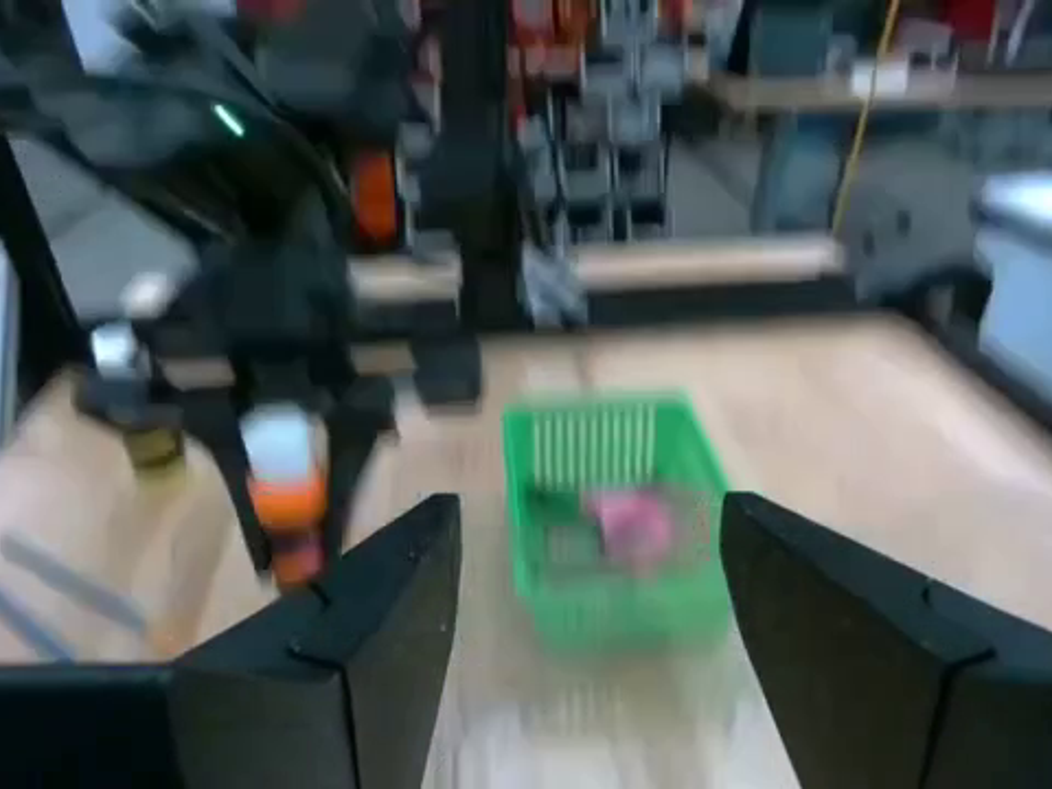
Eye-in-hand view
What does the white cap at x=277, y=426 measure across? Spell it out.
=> Three centimetres
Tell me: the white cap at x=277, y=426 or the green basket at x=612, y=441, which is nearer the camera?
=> The white cap
